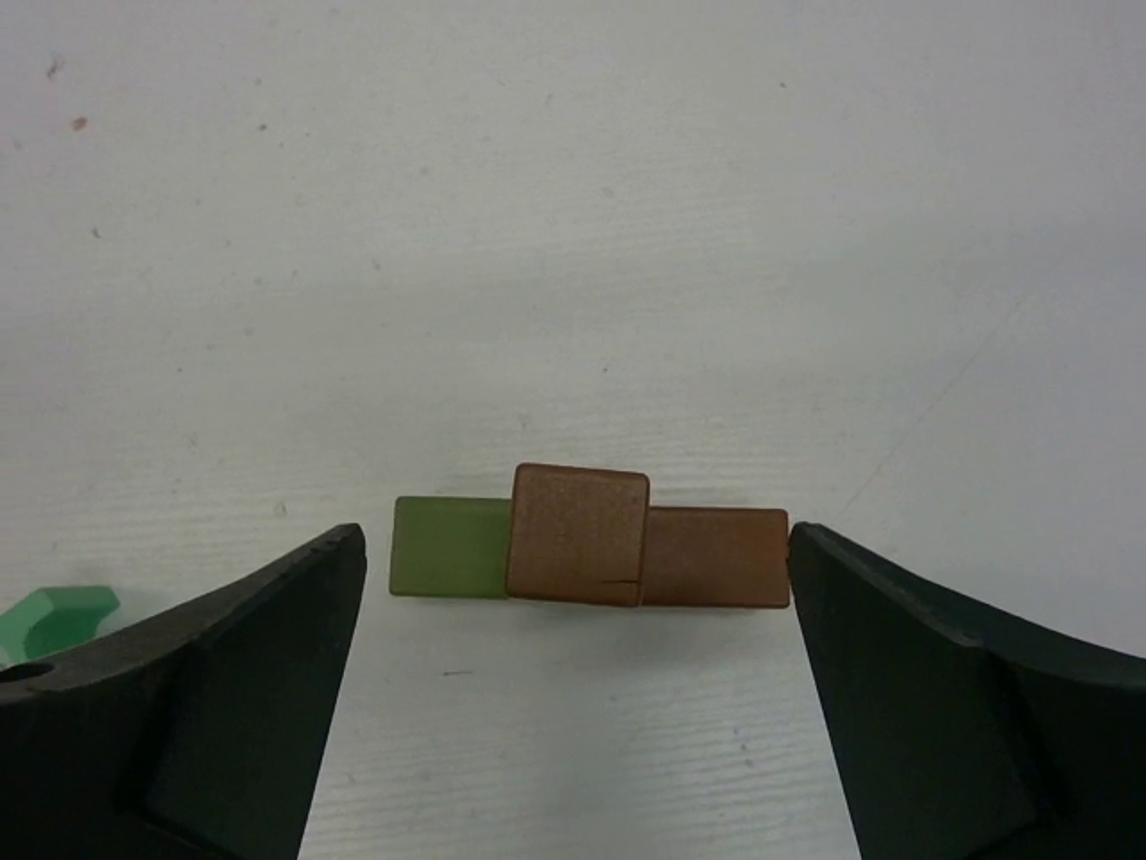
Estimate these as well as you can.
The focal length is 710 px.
breadth of the brown block at (x=579, y=518):
2.8 centimetres
camera-to-brown block at (x=579, y=518) distance:
15.1 centimetres
